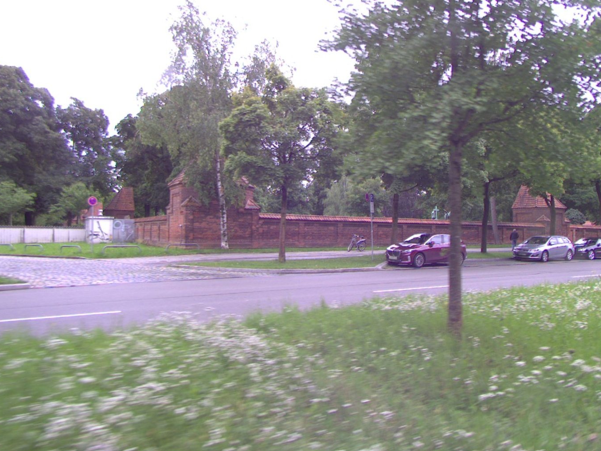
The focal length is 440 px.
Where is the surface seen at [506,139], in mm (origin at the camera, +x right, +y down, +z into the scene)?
(2564, -1025, 5374)

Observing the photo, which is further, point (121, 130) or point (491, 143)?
point (121, 130)

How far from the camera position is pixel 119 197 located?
6124 centimetres

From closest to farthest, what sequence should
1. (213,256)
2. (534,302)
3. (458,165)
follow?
(458,165) → (534,302) → (213,256)

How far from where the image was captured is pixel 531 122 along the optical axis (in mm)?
4975

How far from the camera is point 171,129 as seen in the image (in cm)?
2462

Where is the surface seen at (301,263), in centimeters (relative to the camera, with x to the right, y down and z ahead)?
(6, 155, 1852)

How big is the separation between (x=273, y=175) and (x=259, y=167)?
60 centimetres

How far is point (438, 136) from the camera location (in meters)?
3.37

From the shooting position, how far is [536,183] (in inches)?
205

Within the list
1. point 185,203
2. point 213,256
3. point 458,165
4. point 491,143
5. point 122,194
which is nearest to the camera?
point 491,143

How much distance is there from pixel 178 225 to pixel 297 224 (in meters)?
7.64

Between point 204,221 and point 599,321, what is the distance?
74.6 ft

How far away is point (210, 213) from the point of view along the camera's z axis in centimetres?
2622

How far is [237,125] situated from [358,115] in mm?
12322

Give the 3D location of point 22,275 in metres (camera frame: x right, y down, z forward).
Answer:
(-9.34, 1.61, 14.88)

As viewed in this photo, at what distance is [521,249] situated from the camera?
81.8ft

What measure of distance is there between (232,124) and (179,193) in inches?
410

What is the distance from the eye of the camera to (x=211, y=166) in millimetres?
25202

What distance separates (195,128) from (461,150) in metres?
19.9

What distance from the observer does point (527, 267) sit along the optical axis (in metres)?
18.9

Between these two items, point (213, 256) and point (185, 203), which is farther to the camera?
point (185, 203)

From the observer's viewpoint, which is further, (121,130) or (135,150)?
(121,130)
